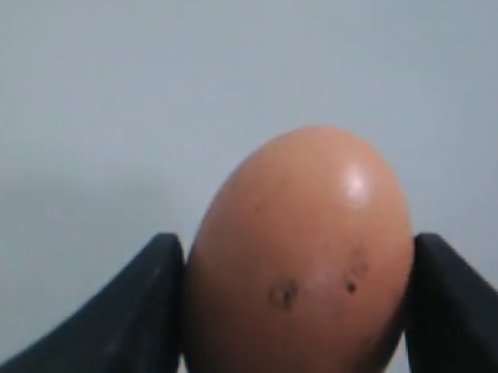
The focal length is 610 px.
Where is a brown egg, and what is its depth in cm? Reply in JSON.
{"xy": [300, 262], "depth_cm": 9.9}
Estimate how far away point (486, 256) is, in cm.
40.5
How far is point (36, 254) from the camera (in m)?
0.333
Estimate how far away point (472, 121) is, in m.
0.372
